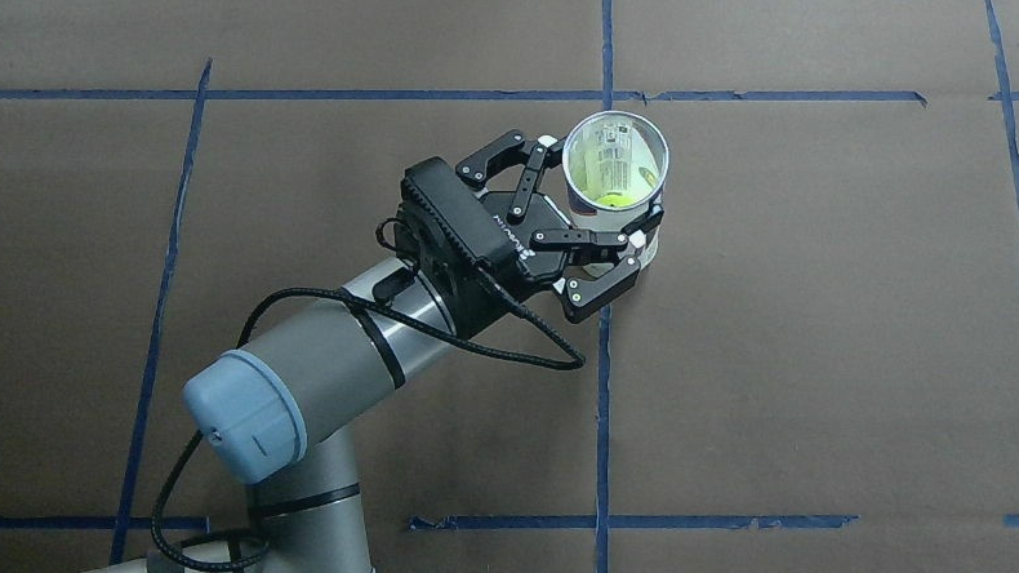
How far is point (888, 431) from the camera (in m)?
0.788
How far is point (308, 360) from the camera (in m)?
0.532
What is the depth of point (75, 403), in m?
0.787
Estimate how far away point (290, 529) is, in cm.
60.1
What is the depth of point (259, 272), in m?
0.829
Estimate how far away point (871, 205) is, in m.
0.860
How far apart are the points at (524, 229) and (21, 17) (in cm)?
66.1
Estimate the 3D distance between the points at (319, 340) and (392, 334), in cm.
4.3
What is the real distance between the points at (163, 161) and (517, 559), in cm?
50.1
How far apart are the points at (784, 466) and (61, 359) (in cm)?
64.3
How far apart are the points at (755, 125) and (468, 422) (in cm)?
38.9
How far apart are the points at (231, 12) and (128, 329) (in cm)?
33.4
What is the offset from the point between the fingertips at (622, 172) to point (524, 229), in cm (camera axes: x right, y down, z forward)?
-6.8, 4.1, -5.0
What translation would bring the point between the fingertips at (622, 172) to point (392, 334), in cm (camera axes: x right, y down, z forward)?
-14.0, 10.4, -12.4
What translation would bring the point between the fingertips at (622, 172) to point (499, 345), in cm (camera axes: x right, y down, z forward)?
-11.2, 15.2, 13.8
